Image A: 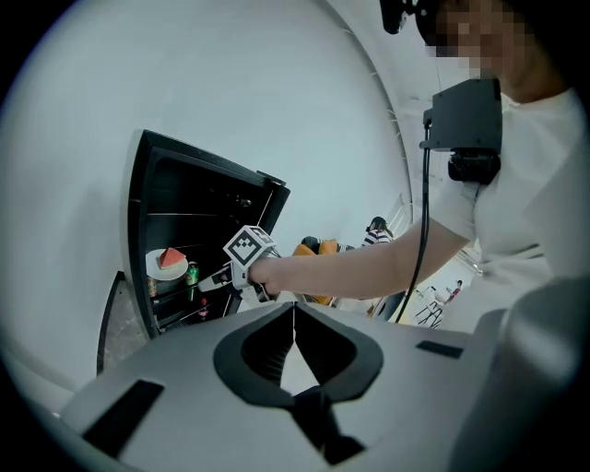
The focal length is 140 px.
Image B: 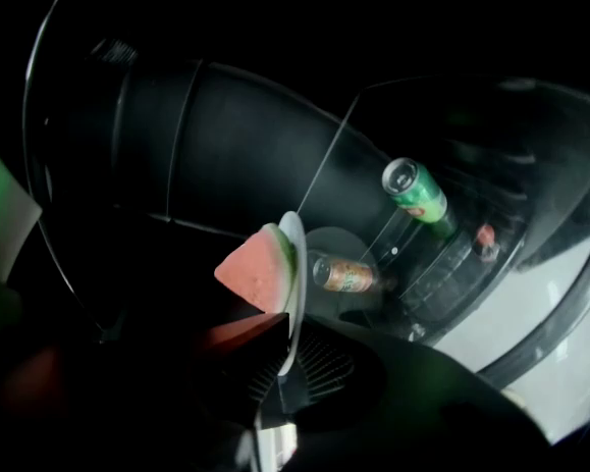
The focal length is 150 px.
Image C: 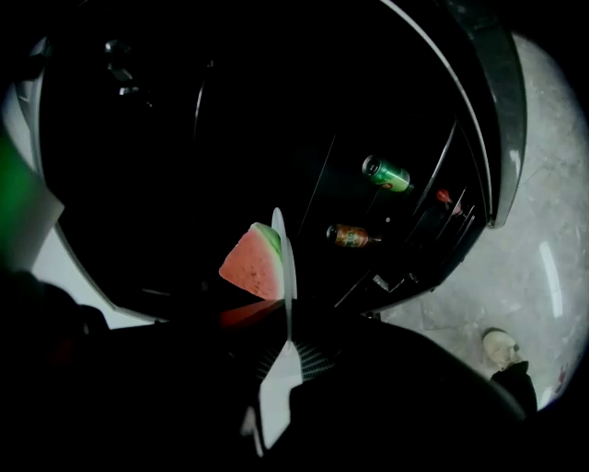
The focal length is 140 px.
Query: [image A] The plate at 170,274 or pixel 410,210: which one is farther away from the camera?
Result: pixel 410,210
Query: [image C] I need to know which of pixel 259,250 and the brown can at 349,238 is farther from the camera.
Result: the brown can at 349,238
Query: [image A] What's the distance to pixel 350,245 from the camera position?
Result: about 2.50 m
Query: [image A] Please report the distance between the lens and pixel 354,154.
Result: about 1.39 m
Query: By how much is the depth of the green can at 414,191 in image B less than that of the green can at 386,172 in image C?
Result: 0.08 m
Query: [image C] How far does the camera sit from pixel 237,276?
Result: about 0.13 m
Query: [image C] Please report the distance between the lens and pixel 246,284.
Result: about 0.13 m
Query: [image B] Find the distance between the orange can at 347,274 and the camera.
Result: about 0.27 m
